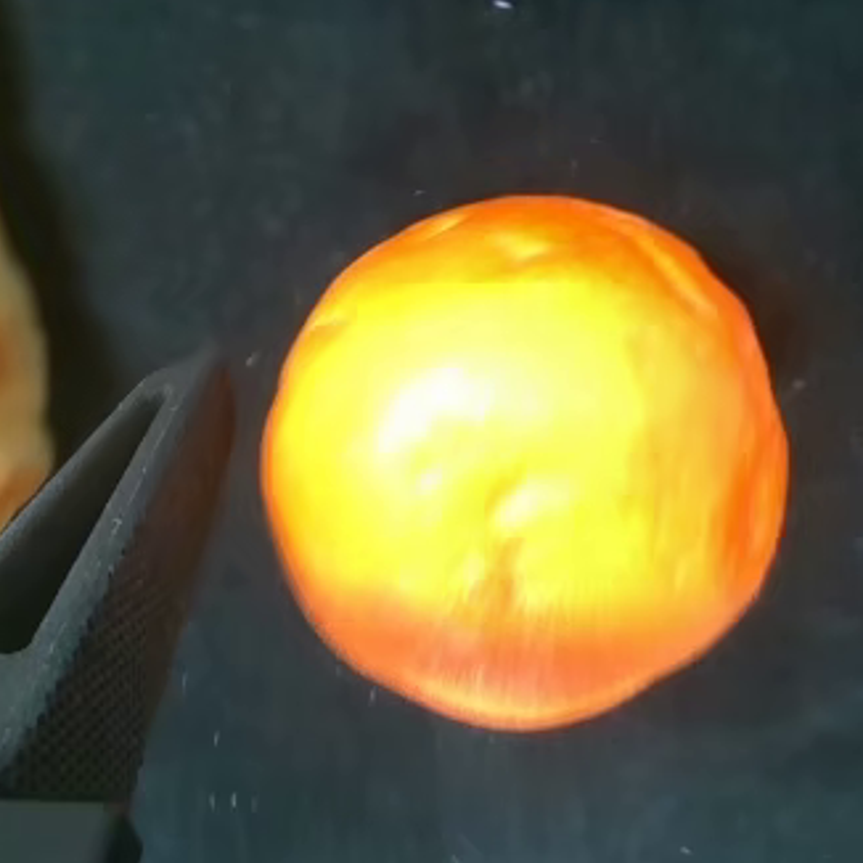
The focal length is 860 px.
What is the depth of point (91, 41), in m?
0.14
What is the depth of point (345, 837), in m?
0.21
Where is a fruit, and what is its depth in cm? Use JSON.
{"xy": [528, 464], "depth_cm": 8.8}
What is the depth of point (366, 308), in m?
0.10
